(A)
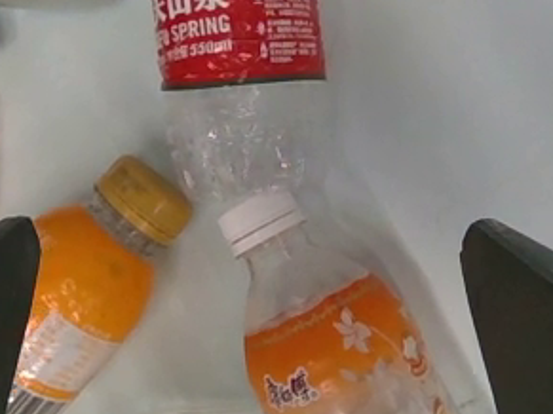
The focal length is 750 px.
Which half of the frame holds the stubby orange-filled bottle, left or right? Left.
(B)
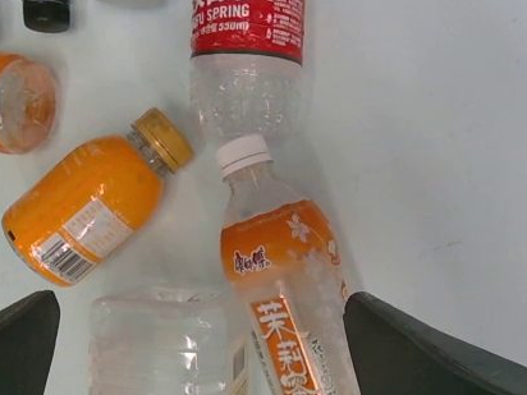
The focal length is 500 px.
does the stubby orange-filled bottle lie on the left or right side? Left.
